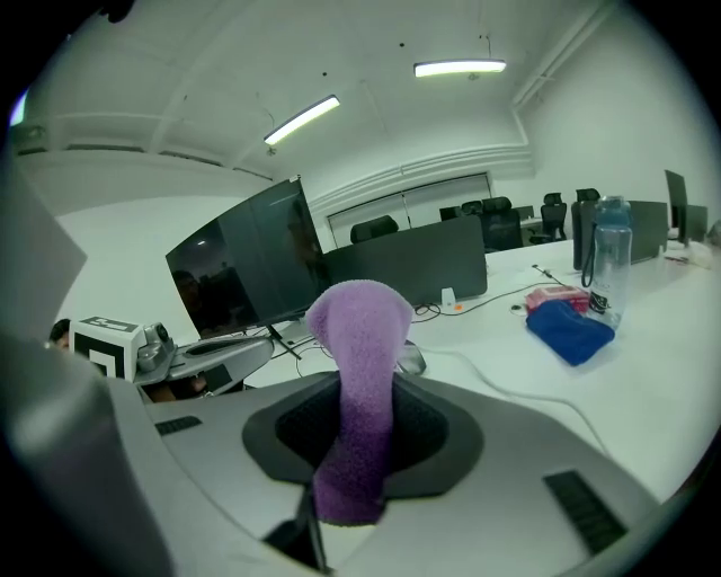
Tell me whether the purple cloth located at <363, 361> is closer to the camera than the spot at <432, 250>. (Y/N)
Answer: Y
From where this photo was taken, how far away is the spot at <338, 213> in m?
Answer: 3.70
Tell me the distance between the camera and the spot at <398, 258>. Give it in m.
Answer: 0.50
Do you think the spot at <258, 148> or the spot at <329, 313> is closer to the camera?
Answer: spot at <329, 313>
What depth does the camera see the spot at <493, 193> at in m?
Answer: 2.44
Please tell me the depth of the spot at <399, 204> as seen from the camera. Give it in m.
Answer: 3.29
